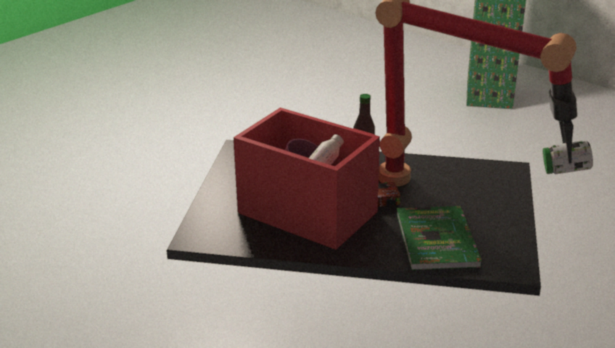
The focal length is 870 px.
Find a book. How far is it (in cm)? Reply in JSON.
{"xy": [438, 238], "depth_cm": 210.3}
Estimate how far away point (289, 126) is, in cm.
226.5
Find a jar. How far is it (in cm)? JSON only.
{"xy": [560, 159], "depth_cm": 209.8}
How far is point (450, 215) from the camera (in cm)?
218.8
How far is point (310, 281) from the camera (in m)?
3.012
